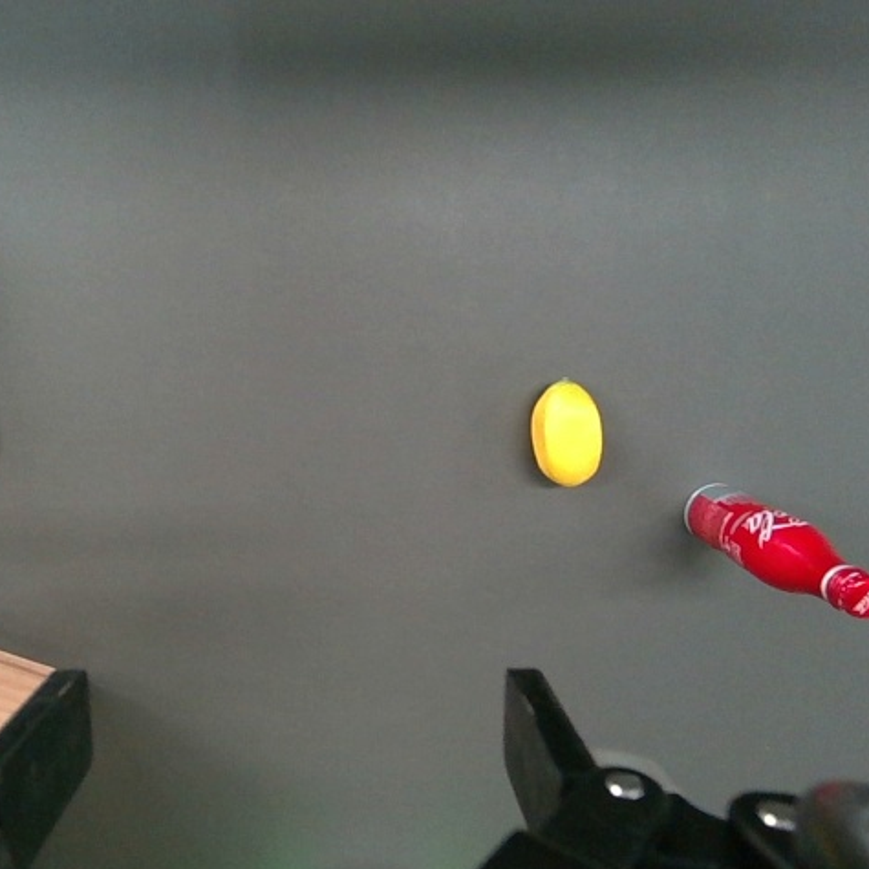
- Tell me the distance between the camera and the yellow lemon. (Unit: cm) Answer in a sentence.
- I'd say 54.0 centimetres.
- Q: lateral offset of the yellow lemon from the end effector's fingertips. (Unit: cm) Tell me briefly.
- Should be 18.4 centimetres to the right.
